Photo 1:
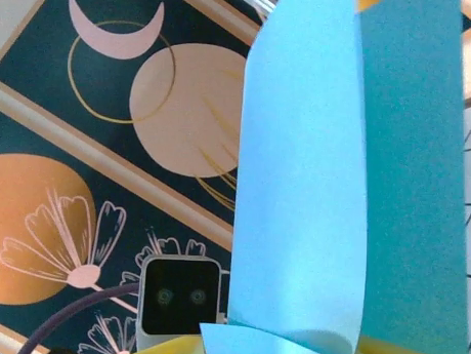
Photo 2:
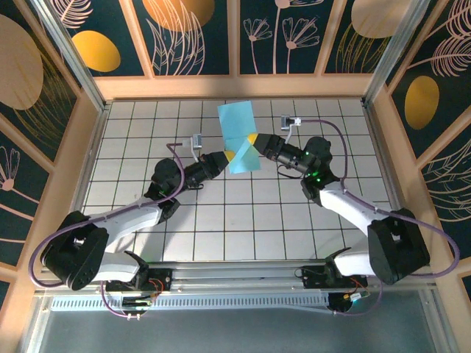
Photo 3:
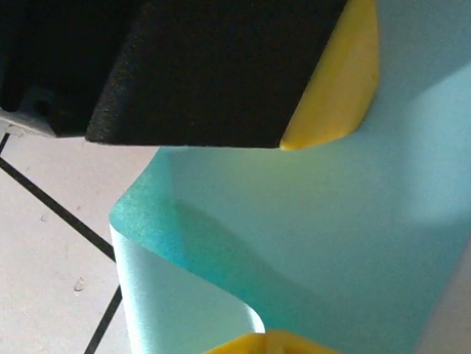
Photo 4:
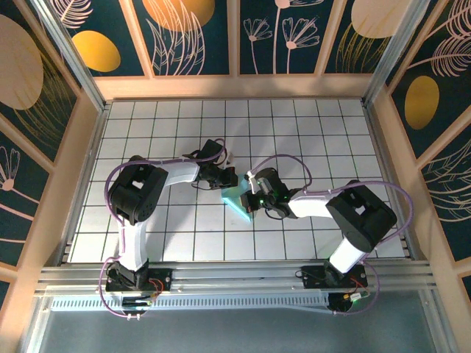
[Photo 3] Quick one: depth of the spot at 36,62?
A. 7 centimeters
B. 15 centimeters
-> A. 7 centimeters
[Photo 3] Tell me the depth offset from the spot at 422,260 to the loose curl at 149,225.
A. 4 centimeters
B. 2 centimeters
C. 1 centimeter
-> A. 4 centimeters
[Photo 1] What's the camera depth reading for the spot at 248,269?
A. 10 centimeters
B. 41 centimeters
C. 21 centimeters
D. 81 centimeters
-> A. 10 centimeters
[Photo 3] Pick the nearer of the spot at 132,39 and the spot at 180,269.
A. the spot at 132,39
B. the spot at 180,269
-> A. the spot at 132,39
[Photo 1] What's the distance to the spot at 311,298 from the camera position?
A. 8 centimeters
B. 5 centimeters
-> A. 8 centimeters
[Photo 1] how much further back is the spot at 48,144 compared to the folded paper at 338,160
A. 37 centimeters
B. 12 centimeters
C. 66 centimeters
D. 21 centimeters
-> C. 66 centimeters
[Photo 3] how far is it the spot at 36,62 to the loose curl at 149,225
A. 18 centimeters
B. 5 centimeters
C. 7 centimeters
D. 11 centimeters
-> C. 7 centimeters
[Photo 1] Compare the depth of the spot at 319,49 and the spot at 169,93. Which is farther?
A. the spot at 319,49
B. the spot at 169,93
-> B. the spot at 169,93
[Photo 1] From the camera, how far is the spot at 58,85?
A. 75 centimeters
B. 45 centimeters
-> A. 75 centimeters
